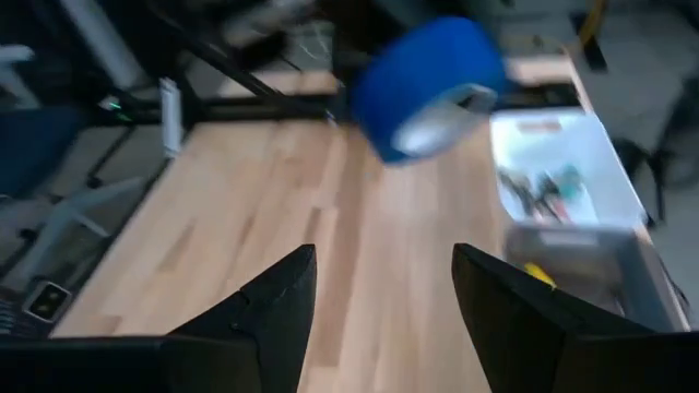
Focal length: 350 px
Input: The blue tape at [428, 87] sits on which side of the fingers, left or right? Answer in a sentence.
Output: For alignment with the blue tape at [428, 87], the direction of travel is right.
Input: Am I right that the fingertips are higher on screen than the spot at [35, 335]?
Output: Yes.
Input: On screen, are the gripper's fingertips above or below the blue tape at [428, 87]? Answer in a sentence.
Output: In the 2D image, the gripper's fingertips are below the blue tape at [428, 87].
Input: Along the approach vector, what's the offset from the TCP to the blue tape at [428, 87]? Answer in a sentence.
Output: Along the tool axis, the blue tape at [428, 87] sits beyond the tool tip by 0.024 m.
